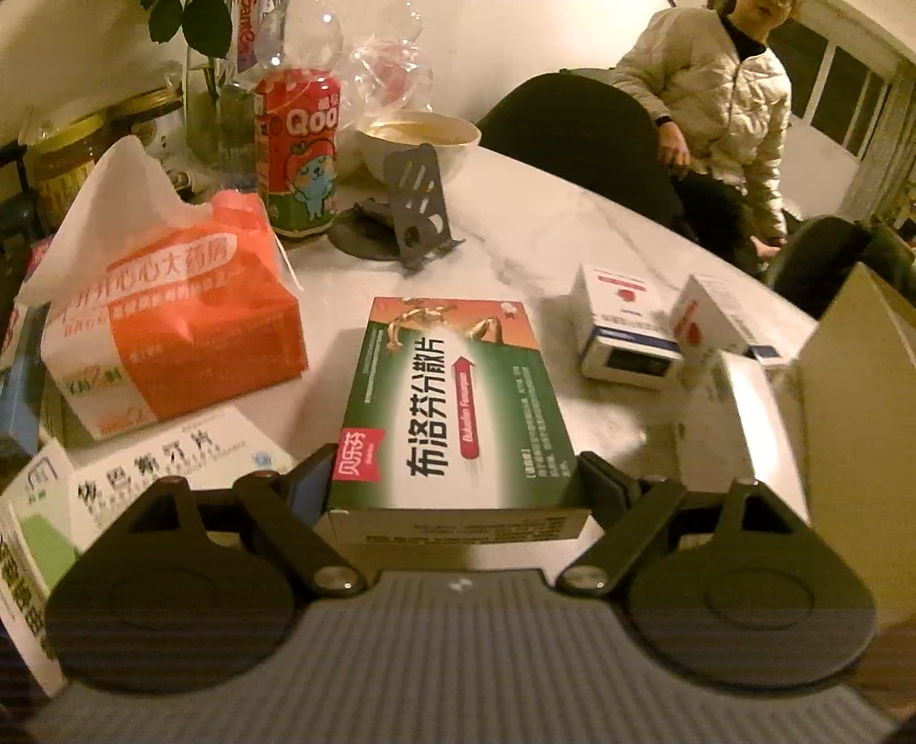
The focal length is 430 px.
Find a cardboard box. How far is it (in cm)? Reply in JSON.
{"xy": [456, 450], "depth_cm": 13.3}
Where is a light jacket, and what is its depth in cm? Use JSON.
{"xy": [685, 71], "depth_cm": 74.3}
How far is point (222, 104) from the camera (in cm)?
27.6
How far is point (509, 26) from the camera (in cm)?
76.2
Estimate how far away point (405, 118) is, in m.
0.402
